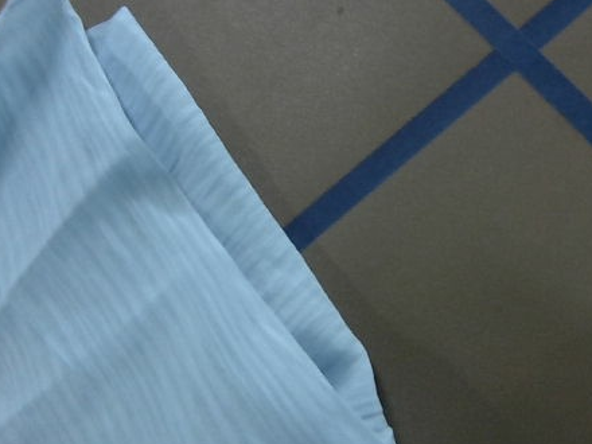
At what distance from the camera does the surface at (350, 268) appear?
Approximately 7.9 inches
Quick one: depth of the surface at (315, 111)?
Approximately 8.3 inches
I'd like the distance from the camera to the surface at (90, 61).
Approximately 8.6 inches
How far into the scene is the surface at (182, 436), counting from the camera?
Approximately 7.7 inches
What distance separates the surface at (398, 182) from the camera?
Approximately 8.0 inches
